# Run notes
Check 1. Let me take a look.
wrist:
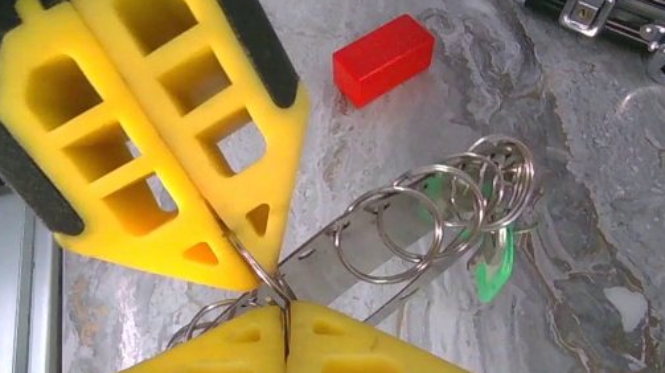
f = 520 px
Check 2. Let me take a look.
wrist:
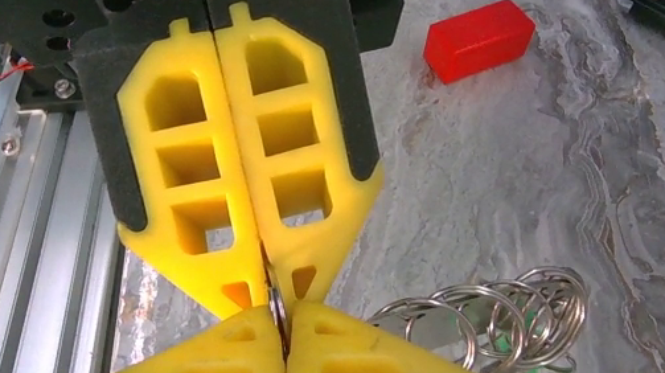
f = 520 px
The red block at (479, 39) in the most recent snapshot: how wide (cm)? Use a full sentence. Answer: The true width of the red block at (479, 39) in the most recent snapshot is 3.9 cm.
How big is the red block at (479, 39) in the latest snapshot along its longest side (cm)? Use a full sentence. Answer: The longest measurement of the red block at (479, 39) in the latest snapshot is around 6.9 cm.
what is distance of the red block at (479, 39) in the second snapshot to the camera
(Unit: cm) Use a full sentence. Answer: From where the picture was taken, the red block at (479, 39) in the second snapshot is about 31.8 cm away.
